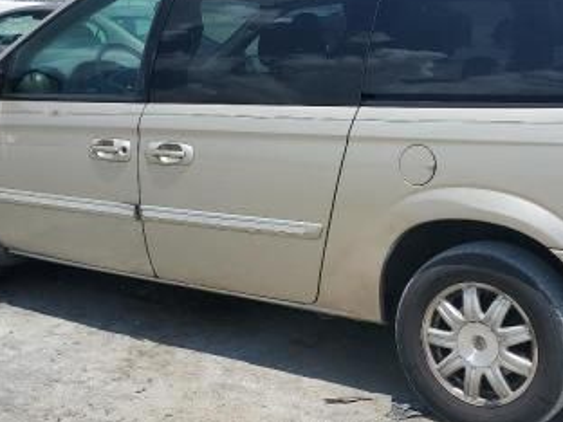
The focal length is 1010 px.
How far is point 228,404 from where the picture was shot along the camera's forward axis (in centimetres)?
428

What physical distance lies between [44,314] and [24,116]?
1.06 m

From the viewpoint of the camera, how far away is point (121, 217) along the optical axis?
15.7ft

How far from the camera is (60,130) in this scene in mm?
4996

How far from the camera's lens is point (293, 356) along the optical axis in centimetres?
482

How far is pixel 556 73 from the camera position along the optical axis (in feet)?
11.7

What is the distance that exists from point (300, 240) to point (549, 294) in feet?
3.65

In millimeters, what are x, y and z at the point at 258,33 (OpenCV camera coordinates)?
(-95, -764, 4366)

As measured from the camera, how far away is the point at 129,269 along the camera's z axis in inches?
194

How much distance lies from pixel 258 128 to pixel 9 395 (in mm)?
1546

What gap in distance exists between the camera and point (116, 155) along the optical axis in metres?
4.75

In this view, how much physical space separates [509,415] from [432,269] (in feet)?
2.05

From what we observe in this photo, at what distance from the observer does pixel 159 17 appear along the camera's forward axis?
15.5ft

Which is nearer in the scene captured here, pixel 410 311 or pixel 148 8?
pixel 410 311

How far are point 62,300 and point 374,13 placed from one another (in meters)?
2.63

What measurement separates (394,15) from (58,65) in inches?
76.0

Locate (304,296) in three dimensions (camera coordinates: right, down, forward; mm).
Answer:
(98, 367, 4344)

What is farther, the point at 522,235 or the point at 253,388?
the point at 253,388

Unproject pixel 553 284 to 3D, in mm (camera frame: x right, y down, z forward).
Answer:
(987, 266, 3612)

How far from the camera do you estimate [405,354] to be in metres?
4.01
